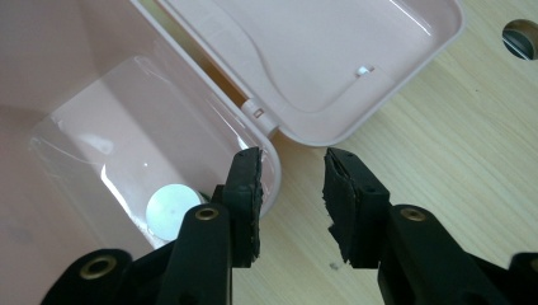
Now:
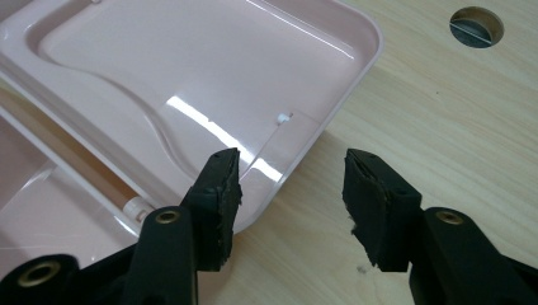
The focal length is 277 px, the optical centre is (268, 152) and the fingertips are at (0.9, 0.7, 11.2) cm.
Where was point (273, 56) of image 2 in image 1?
[360, 18]
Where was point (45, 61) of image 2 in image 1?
out of view
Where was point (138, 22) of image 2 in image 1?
out of view
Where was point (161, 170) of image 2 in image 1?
[260, 88]
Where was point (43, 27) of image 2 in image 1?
out of view
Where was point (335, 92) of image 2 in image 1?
[411, 62]
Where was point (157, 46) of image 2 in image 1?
out of view
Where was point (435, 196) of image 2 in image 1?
[460, 183]
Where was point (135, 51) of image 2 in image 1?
out of view
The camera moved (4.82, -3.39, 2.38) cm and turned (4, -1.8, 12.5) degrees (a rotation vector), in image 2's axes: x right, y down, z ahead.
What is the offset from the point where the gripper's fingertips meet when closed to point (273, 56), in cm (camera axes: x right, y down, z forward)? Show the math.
Match in image 1: (360, 18)
Lens distortion: small
With the camera's turn undone = (360, 18) rotated by (-4, 1.8, -12.5) degrees = (338, 23)
Shift in x = 338 - 273 = 65 px
Pixels from centre = 338 - 268 = 70 px
Depth = (focal length * move right - pixels from centre * move ahead) / shift = (277 * 4.82 - 70 * 2.38) / 65 = (1335.14 - 166.6) / 65 = 1168.54 / 65 = 18.0 cm
Right of the camera = (x - centre x) * depth / focal length = (273 - 268) * 18.0 / 277 = 0.3 cm
Down from the camera = (y - centre y) * depth / focal length = (56 - 152) * 18.0 / 277 = -6.2 cm
Offset = (right, down, depth) - fingertips = (0.3, -6.2, 18.0) - (0.9, 0.7, 11.2) = (-0.6, -6.9, 6.8) cm
Is that point where the fingertips would close? no
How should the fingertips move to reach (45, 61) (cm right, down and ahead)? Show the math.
Match in image 1: out of view, so can't triangulate
Depth ≈ 16.7 cm
Right of the camera ≈ -13.6 cm
Down from the camera ≈ -5.5 cm
Offset = (right, down, depth) - fingertips = (-13.6, -5.5, 16.7) - (0.9, 0.7, 11.2) = (-14.5, -6.2, 5.5) cm
Is that point where the fingertips would close? no
